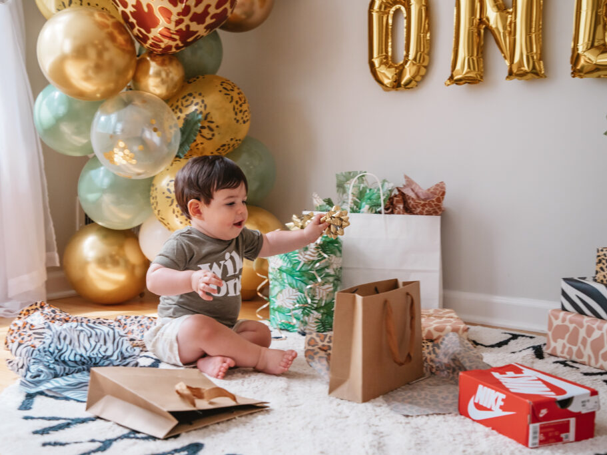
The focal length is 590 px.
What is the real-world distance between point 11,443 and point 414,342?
2.89ft

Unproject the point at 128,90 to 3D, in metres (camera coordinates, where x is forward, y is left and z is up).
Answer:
(2.27, 0.67, 0.53)

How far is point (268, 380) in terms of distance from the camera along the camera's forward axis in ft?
4.80

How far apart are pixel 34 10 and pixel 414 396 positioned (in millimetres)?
2230

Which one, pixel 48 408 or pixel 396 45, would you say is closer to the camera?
pixel 48 408

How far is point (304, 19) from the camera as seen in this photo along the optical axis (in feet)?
8.61

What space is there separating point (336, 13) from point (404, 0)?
341 mm

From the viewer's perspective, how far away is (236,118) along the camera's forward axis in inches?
88.5

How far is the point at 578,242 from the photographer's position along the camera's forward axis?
2.03 m

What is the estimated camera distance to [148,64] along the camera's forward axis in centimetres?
212

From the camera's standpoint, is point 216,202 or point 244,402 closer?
point 244,402

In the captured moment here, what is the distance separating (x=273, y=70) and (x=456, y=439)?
2.02 m

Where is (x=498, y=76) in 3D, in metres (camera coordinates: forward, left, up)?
(2.15, -0.70, 0.54)

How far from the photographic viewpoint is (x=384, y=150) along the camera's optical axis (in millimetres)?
2430

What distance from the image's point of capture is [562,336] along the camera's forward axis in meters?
1.70

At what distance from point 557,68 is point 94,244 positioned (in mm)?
1803

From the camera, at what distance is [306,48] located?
2.63 m

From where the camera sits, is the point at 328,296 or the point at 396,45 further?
the point at 396,45

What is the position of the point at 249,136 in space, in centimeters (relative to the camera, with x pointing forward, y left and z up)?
(265, 24, 41)

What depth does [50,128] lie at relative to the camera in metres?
2.10

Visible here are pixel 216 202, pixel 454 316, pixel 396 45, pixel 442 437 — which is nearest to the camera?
pixel 442 437

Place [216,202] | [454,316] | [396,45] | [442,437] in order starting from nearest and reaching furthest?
[442,437]
[216,202]
[454,316]
[396,45]

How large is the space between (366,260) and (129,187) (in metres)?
0.92
